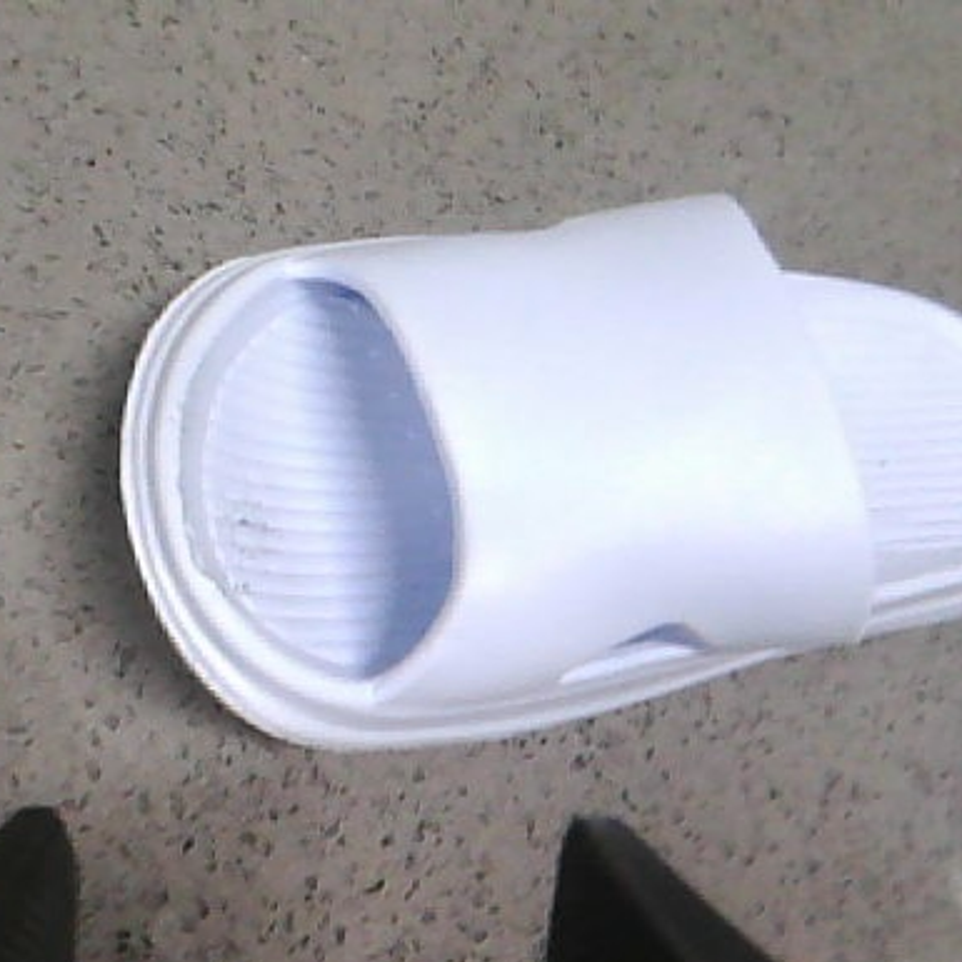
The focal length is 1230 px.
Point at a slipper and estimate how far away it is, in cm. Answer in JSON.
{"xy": [483, 485], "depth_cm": 19.4}
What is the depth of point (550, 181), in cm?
29.8
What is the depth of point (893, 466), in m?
0.284
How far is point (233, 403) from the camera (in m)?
0.201
